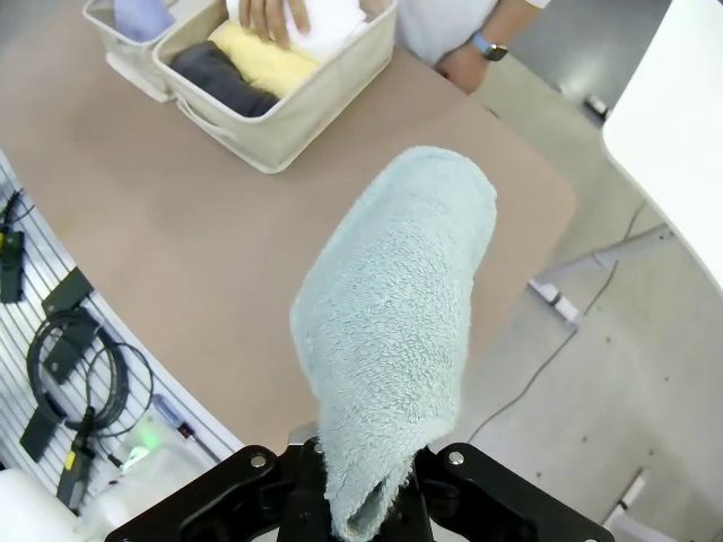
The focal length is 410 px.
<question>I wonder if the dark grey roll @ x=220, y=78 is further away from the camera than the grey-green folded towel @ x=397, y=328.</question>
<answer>yes</answer>
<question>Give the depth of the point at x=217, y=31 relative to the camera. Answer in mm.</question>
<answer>about 504 mm</answer>
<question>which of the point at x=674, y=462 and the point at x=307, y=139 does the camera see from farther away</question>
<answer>the point at x=674, y=462</answer>
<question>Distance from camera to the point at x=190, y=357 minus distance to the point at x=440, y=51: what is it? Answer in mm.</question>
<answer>about -106 mm</answer>
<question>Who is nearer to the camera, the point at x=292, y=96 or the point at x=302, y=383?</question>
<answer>the point at x=292, y=96</answer>
